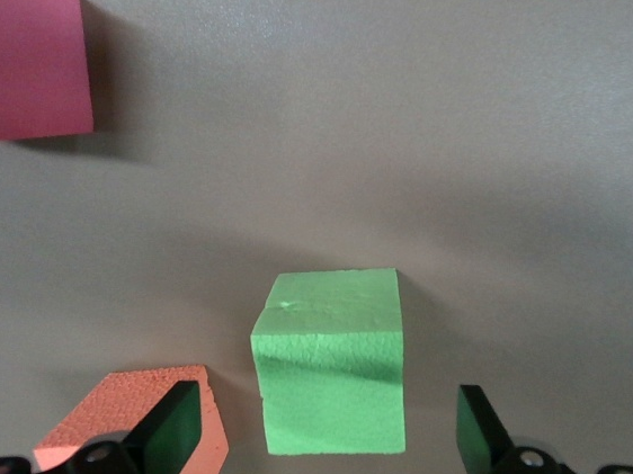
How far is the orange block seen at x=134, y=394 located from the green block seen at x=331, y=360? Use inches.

about 4.9 inches

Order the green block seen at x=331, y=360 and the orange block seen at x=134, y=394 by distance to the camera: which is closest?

the green block

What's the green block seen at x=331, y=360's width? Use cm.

about 6.0 centimetres

